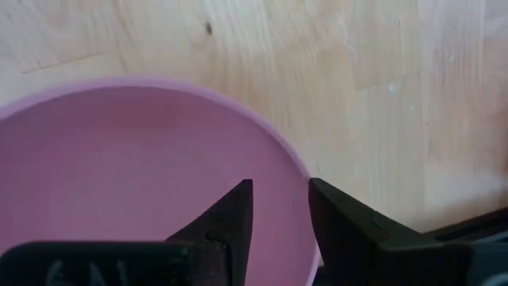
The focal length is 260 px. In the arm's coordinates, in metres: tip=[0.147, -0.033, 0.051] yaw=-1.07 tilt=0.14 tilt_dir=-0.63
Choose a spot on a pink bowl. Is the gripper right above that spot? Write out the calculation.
Pink bowl: pixel (143, 166)
Where the gripper would land: (259, 146)
Offset right in the picture ≈ -0.072 m
Offset up in the picture ≈ -0.009 m
Picture right, in the arm's axes = (cos(yaw), sin(yaw)) = (cos(-1.07), sin(-1.07)) = (0.480, -0.877)
Picture up, in the arm's axes = (-sin(yaw), cos(yaw)) = (0.877, 0.480)
Move = offset right × picture right + offset up × picture up = -0.072 × (0.480, -0.877) + (-0.009) × (0.877, 0.480) = (-0.042, 0.059) m
Target = tip + move = (0.147, -0.033) + (-0.042, 0.059) = (0.105, 0.026) m
Length of the move = √((-0.042)² + 0.059²) = 0.072 m
Lined up (within 0.02 m)? 0.072 ≥ 0.02, so no
